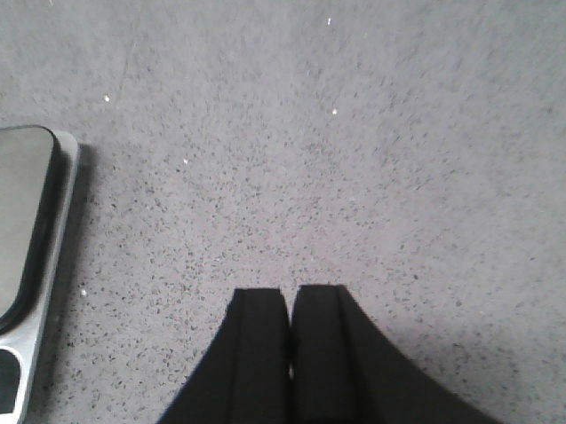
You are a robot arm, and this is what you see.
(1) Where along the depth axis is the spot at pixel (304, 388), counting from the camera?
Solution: about 78 millimeters
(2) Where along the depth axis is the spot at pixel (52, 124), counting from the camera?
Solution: about 352 millimeters
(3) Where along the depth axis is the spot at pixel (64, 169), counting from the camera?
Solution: about 295 millimeters
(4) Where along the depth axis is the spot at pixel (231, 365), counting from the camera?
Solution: about 80 millimeters
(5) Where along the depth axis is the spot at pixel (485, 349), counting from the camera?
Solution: about 245 millimeters
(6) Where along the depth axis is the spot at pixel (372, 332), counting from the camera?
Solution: about 88 millimeters
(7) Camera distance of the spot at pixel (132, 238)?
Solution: about 293 millimeters
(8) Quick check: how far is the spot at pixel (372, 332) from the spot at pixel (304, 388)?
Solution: about 19 millimeters
